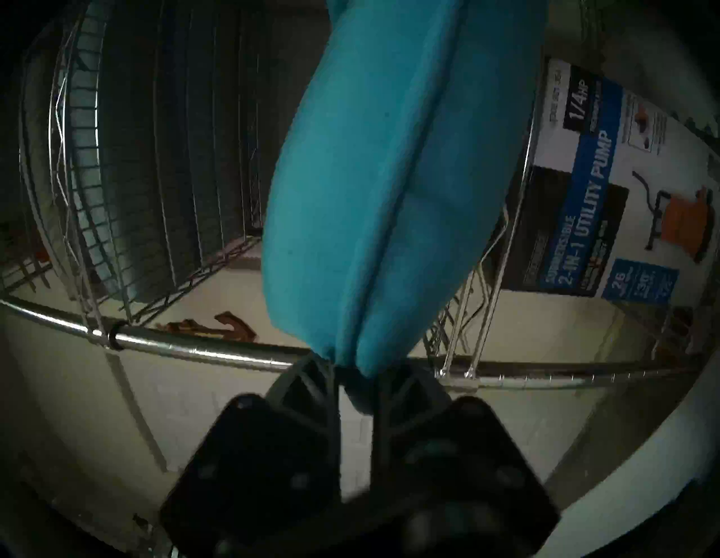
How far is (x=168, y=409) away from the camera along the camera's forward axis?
1.071 metres

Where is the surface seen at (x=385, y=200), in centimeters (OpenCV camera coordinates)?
(0.7, -2.0, 7.2)

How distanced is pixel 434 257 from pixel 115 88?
0.371 meters

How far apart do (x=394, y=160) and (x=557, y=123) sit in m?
0.207

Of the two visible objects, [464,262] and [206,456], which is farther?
[464,262]

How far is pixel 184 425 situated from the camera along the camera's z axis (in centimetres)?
110.3

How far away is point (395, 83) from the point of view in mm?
66

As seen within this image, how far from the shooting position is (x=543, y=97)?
0.588 ft

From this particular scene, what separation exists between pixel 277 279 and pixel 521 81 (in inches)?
3.83

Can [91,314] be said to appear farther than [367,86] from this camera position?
Yes

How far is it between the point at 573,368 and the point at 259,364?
0.970ft

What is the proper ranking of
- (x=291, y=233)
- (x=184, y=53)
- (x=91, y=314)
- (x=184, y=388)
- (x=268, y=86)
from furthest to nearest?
(x=184, y=388) > (x=268, y=86) > (x=184, y=53) > (x=91, y=314) > (x=291, y=233)

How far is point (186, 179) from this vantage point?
38.5 cm

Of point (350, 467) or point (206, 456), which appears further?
point (350, 467)

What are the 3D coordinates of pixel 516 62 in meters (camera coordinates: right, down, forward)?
(0.045, -0.061, 0.065)

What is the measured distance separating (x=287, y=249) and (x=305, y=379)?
0.043 meters

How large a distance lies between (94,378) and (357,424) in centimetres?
119.1

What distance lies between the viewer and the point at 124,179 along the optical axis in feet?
0.880

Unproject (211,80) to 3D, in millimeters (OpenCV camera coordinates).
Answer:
(-246, -328, 400)

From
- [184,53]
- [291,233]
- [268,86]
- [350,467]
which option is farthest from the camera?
[350,467]

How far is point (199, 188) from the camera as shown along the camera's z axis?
1.389 ft

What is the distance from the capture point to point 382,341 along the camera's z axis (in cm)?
8.5

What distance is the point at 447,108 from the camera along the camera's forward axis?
0.221ft
